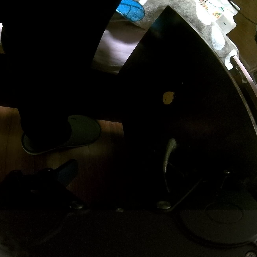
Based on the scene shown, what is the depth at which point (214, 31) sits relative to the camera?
0.980 feet

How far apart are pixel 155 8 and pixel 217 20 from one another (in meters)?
0.25

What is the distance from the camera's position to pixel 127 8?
0.23 metres

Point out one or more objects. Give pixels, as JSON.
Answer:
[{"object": "grey slipper", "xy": [73, 134]}, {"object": "dark cabinet panel", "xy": [188, 118]}]

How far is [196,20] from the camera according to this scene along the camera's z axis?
0.26 metres

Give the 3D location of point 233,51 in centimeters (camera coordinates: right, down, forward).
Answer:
(38.0, -26.8, 37.4)

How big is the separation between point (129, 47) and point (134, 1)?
0.11m

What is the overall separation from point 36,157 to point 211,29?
0.64m

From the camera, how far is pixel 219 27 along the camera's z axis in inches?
12.29

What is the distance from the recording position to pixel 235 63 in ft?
0.99

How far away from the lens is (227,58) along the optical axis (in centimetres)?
38.5

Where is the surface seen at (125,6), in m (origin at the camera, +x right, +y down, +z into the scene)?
(0.000, -0.244, 0.222)

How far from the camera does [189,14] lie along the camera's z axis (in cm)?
24.9

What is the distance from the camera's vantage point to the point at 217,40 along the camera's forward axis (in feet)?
1.04

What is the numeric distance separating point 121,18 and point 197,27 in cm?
19.1
